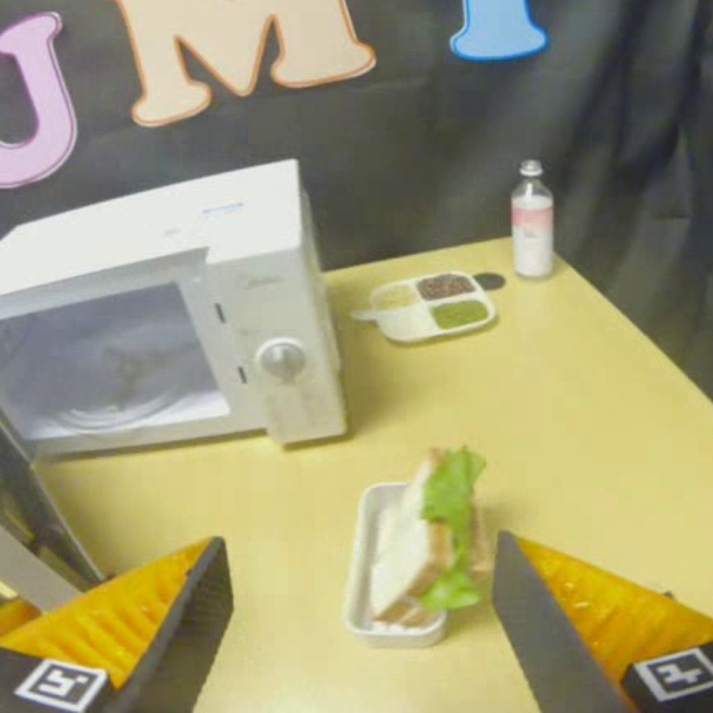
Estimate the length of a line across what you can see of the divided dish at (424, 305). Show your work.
True size ≈ 18.0 cm
Opposite edges: (364, 320), (489, 296)
Size in pixels = sqrt((489 - 364)^2 + (320 - 296)^2) = 127 px
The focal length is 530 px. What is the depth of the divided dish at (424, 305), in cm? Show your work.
Depth = focal length * true size / size in pixels = 530 * 18.0 / 127 = 75.1 cm
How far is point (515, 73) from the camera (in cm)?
71.2
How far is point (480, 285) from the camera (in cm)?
77.5
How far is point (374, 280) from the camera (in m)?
0.84
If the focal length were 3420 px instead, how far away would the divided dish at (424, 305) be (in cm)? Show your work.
Depth = focal length * true size / size in pixels = 3420 * 18.0 / 127 = 484.7 cm
